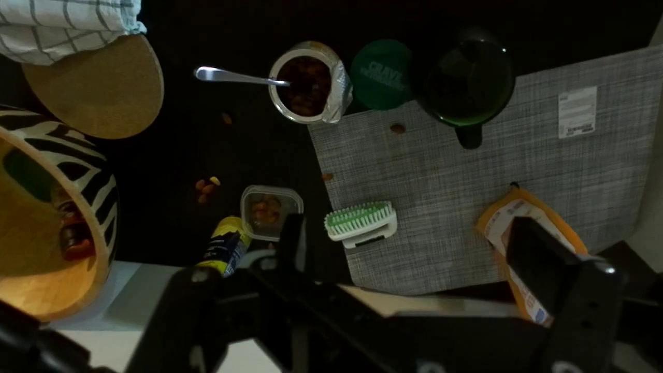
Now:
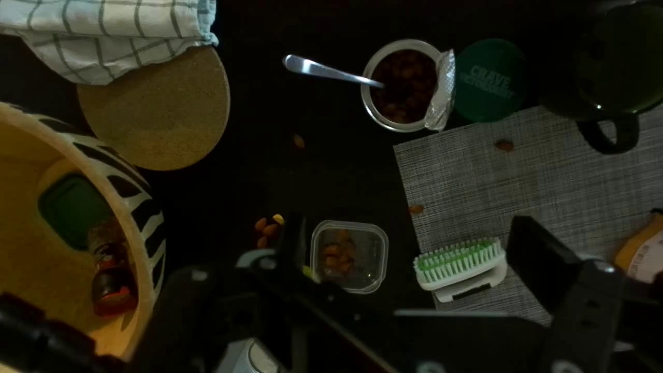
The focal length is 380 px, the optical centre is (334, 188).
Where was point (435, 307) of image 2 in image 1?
[345, 251]
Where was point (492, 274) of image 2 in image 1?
[386, 229]
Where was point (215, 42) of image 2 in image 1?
[144, 31]
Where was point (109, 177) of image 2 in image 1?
[59, 165]
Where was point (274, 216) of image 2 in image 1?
[211, 178]
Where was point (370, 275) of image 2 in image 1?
hidden
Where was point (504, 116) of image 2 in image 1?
[396, 106]
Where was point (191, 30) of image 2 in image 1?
[118, 26]
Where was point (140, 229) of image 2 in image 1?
[90, 204]
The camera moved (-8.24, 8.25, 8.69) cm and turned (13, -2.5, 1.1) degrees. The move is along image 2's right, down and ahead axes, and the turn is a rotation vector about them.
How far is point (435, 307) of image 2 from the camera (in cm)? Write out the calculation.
Same point in image 1: (345, 251)
Lens distortion: small
Corrected for the turn = (345, 251) rotated by (-13, 2.5, -1.1) degrees = (365, 345)
Disparity in x = 365 − 435 = -70 px
Pixels from centre = 365 − 334 = 31 px
Depth = (focal length × move right − pixels from centre × move ahead) / disparity = (380 × (-8.24) − 31 × 8.69) / (-70) = (-3131.2 − 269.39) / (-70) = -3400.59 / (-70) = 48.6 cm
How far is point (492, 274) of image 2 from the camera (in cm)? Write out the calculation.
Same point in image 1: (386, 229)
Lens distortion: small
Corrected for the turn = (386, 229) rotated by (-13, 2.5, -1.1) degrees = (408, 319)
Disparity in x = 408 − 492 = -84 px
Pixels from centre = 408 − 334 = 74 px
Depth = (focal length × move right − pixels from centre × move ahead) / disparity = (380 × (-8.24) − 74 × 8.69) / (-84) = (-3131.2 − 643.06) / (-84) = -3774.26 / (-84) = 44.9 cm
